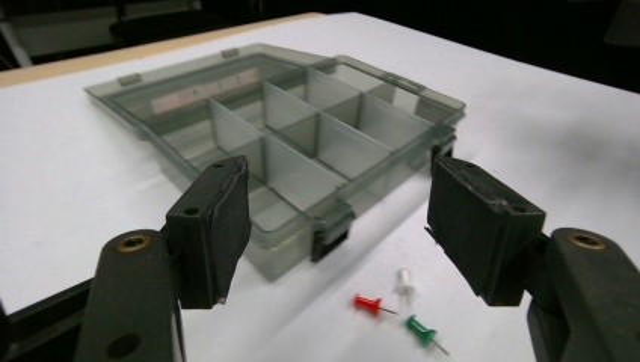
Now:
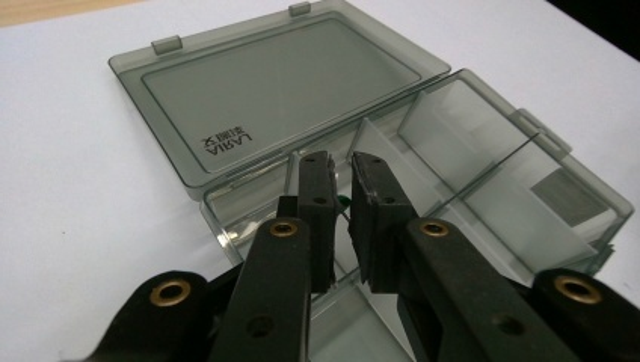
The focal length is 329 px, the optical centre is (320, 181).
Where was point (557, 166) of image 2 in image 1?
[417, 97]
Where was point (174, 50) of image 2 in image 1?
[135, 82]
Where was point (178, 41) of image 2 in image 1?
[137, 76]
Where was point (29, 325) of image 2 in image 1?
[17, 229]
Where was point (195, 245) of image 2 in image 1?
[147, 179]
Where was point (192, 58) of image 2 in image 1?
[149, 85]
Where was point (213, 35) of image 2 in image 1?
[165, 72]
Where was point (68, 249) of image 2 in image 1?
[49, 190]
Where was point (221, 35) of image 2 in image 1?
[171, 72]
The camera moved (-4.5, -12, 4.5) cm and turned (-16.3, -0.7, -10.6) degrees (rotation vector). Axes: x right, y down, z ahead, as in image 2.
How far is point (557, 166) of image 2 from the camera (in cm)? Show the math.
Match in image 1: (417, 97)
Lens distortion: small
Corrected for the turn = (417, 97) rotated by (16.3, 0.7, 10.6) degrees = (458, 10)
Disparity in y = 10 − 166 = -156 px
Pixels from centre = 10 − 181 = -171 px
Depth = (focal length × move down − pixels from centre × move ahead) ÷ disparity = (329 × (-12) − (-171) × 4.5) ÷ (-156) = (-3948 − (-769.5)) ÷ (-156) = -3178.5 ÷ (-156) = 20.4 cm
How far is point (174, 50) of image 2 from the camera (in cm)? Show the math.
Match in image 1: (135, 82)
Lens distortion: small
Corrected for the turn = (135, 82) rotated by (16.3, 0.7, 10.6) degrees = (145, -71)
Disparity in y = -71 − 50 = -121 px
Pixels from centre = -71 − 181 = -252 px
Depth = (focal length × move down − pixels from centre × move ahead) ÷ disparity = (329 × (-12) − (-252) × 4.5) ÷ (-121) = (-3948 − (-1134)) ÷ (-121) = -2814 ÷ (-121) = 23.3 cm
